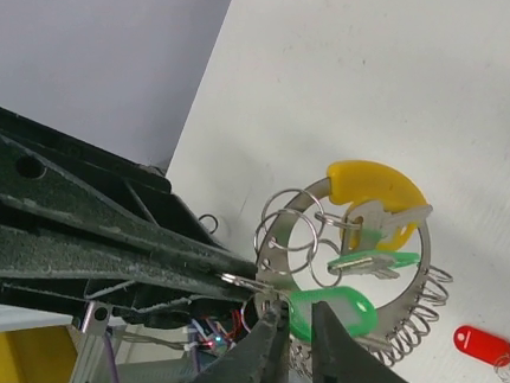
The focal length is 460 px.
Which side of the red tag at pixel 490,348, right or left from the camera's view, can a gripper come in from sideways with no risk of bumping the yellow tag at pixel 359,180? right
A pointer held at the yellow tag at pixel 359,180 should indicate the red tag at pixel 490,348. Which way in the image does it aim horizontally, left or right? right
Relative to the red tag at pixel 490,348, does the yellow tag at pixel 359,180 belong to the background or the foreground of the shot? the foreground
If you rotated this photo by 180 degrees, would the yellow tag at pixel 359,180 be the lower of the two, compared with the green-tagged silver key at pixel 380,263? yes
